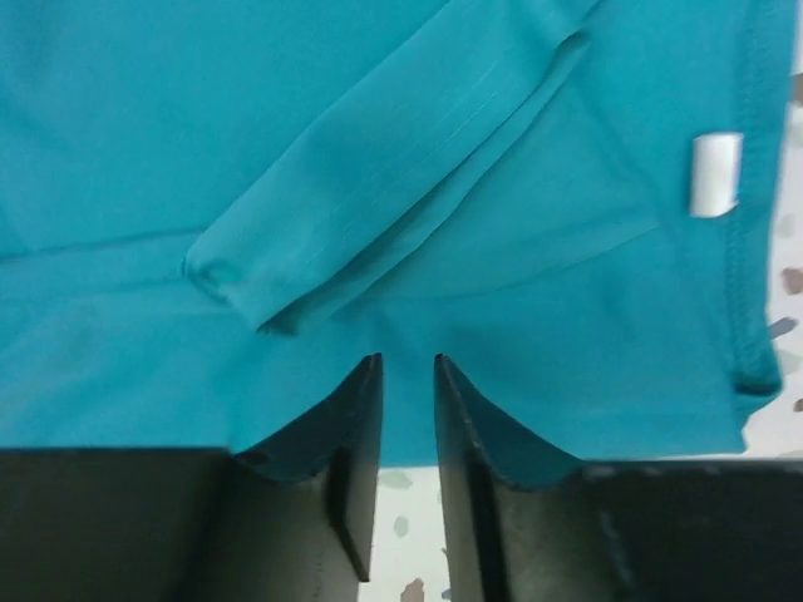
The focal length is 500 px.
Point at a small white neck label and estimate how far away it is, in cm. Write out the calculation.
Location: (718, 151)
Edge pixels: (714, 217), (718, 133)
Size in the image = √((718 − 714)² + (217 − 133)²) = 84 px
Physical size ≈ 2.7 cm
Depth = focal length × physical size / size in the image = 500 × 2.7 / 84 = 16.1 cm
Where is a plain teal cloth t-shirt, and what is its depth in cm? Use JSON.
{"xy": [417, 181], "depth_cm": 16.6}
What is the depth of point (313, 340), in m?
0.20
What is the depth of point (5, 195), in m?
0.20
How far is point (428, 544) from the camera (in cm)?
22.9
